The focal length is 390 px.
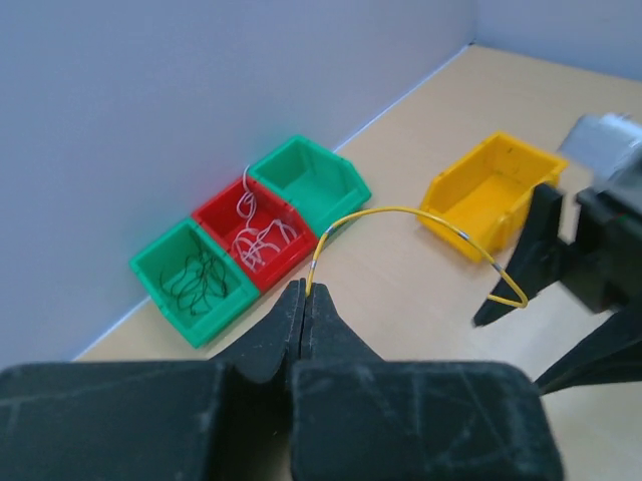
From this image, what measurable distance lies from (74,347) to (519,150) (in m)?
0.75

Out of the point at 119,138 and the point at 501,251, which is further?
the point at 501,251

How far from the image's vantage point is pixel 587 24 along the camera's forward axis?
2.371 ft

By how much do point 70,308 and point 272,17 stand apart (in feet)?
1.74

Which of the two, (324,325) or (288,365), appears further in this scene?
(324,325)

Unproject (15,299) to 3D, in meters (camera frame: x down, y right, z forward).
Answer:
(0.073, -0.422, 0.531)

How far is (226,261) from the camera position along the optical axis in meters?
0.57

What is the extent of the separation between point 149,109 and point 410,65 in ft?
1.77

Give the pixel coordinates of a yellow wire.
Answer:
(399, 209)

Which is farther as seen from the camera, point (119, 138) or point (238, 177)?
point (238, 177)

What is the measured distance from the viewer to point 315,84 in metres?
0.68

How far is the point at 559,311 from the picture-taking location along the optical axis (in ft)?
1.60

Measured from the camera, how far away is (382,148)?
754 mm

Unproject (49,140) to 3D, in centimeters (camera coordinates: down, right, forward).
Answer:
(-12.6, -32.9, 46.6)

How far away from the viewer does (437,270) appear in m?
0.57

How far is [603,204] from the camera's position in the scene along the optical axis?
0.24m

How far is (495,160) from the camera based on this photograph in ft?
2.03

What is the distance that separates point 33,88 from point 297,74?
1.211 ft
